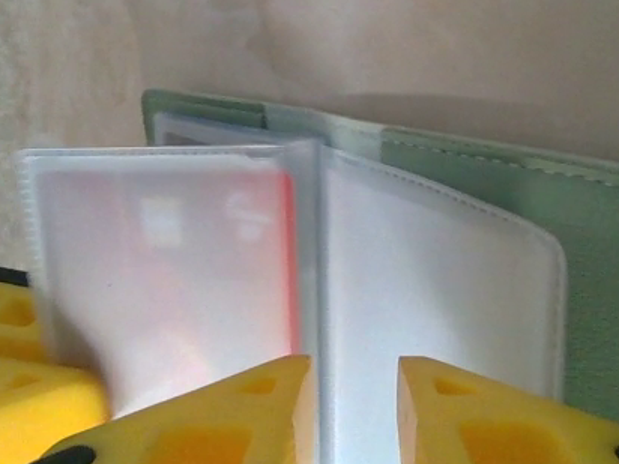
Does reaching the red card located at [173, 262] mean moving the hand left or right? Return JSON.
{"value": "left"}
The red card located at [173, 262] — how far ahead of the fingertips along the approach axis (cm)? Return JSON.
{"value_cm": 3.4}
